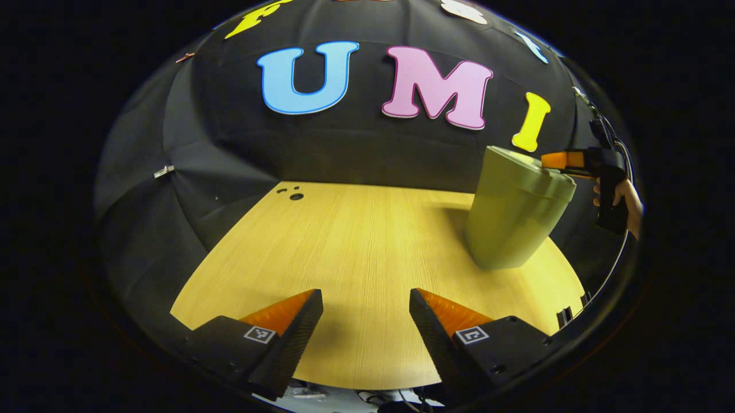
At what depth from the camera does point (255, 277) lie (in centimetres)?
33.3

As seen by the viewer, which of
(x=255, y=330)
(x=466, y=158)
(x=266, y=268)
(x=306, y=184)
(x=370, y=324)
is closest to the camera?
(x=255, y=330)

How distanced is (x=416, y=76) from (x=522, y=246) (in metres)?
0.599

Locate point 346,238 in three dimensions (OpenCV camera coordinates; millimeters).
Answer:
(-53, 82, 482)

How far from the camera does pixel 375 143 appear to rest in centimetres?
57.6

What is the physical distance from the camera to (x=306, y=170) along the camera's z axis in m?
0.667

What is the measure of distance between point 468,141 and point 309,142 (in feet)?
1.827

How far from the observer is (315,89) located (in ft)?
1.423

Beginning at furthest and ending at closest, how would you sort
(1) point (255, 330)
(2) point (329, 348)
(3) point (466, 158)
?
(3) point (466, 158) → (2) point (329, 348) → (1) point (255, 330)

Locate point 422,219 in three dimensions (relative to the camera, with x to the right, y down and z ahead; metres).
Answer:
(0.180, 0.029, 0.568)

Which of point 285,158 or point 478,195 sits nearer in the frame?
point 478,195

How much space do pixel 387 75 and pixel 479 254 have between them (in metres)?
0.626

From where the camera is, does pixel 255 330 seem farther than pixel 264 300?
No

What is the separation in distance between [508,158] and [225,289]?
0.657 m

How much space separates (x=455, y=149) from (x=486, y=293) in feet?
1.710

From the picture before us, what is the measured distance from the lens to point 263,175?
26.69 inches

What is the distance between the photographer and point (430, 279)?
36.6cm

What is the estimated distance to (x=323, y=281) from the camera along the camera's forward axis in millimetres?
355

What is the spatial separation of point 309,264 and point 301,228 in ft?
0.506

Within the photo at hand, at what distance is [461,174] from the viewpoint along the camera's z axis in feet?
2.063

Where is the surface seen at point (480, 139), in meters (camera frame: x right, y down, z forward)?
(0.393, -0.285, 0.497)

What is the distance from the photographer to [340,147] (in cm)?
59.2

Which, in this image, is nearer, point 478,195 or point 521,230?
point 521,230
